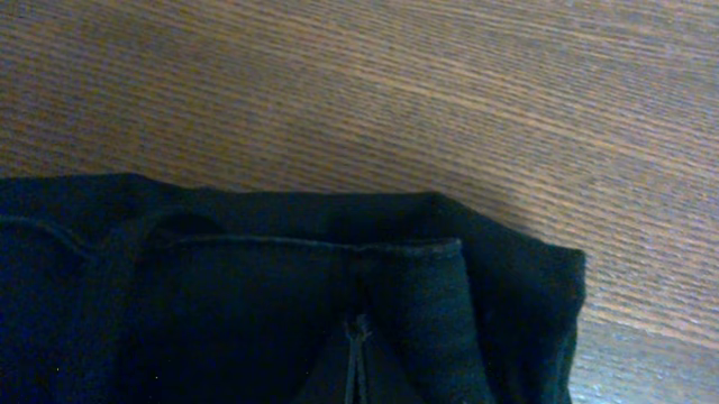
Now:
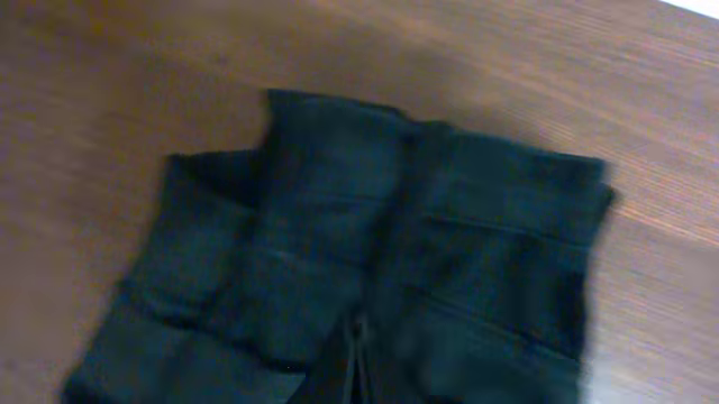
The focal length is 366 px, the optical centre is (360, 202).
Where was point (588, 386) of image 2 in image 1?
out of view
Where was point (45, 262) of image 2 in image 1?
out of view
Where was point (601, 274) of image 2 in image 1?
out of view
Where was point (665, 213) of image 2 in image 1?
out of view
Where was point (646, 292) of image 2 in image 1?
out of view
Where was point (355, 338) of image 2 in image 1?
on the gripper
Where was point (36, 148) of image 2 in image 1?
out of view
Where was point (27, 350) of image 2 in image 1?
out of view
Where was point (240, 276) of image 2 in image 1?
out of view
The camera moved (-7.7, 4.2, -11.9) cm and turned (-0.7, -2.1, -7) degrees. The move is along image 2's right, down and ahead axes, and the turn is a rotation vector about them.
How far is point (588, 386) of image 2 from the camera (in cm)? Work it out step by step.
Match in image 1: out of view, so can't triangulate
Estimated depth ≈ 22.8 cm
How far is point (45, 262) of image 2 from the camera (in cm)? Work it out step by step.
Match in image 1: out of view, so can't triangulate
Estimated depth ≈ 23.0 cm
